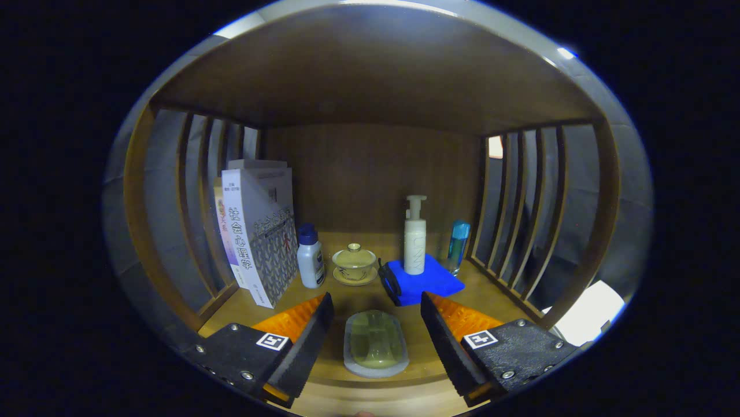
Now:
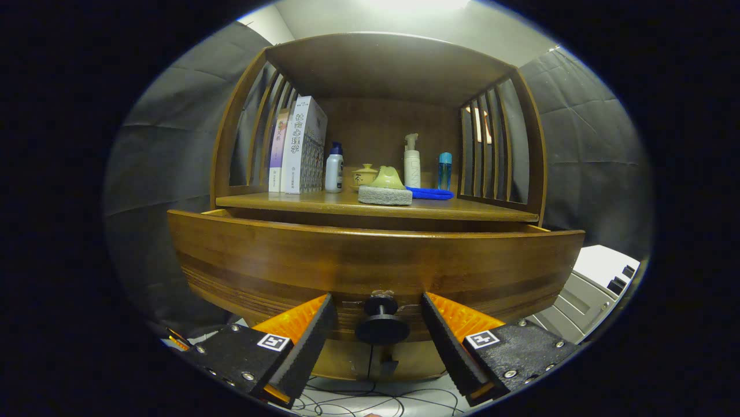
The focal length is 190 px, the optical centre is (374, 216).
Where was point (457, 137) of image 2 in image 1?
[477, 178]
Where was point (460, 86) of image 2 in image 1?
[496, 116]
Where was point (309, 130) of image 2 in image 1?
[257, 225]
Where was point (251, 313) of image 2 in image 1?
out of view
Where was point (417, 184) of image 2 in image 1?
[420, 266]
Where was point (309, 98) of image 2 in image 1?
[237, 174]
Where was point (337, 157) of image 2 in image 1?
[311, 250]
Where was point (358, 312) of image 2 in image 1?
out of view
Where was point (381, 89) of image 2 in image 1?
[370, 113]
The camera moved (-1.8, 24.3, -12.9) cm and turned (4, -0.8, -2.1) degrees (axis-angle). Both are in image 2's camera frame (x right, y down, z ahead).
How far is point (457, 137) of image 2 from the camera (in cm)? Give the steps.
Match in image 1: (477, 178)
Lens distortion: too large to triangulate
Estimated depth ≈ 55.1 cm
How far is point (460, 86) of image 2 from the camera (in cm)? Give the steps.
Match in image 1: (496, 116)
Lens distortion: too large to triangulate
Estimated depth ≈ 36.6 cm
